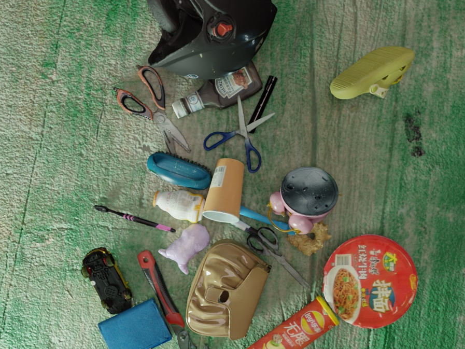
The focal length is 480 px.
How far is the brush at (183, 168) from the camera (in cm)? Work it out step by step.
Opposite edges: (147, 160), (210, 181)
Real span across the view ≈ 14.2 cm
Apparent span = √((210 − 147)² + (181 − 160)²) = 66 px
Depth = focal length × real span ÷ apparent span = 480 × 14.2 ÷ 66 = 103.3 cm
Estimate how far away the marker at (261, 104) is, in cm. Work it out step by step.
Opposite edges: (274, 76), (249, 132)
Real span across the view ≈ 13.3 cm
Apparent span = √((274 − 249)² + (132 − 76)²) = 61 px
Depth = focal length × real span ÷ apparent span = 480 × 13.3 ÷ 61 = 104.7 cm
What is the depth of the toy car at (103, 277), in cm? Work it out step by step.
Opposite edges: (90, 251), (122, 312)
Real span across the view ≈ 14.9 cm
Apparent span = √((122 − 90)² + (312 − 251)²) = 69 px
Depth = focal length × real span ÷ apparent span = 480 × 14.9 ÷ 69 = 103.7 cm
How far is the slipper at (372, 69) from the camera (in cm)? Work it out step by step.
Opposite edges: (340, 99), (408, 48)
Real span across the view ≈ 18.0 cm
Apparent span = √((408 − 340)² + (99 − 48)²) = 85 px
Depth = focal length × real span ÷ apparent span = 480 × 18.0 ÷ 85 = 101.6 cm
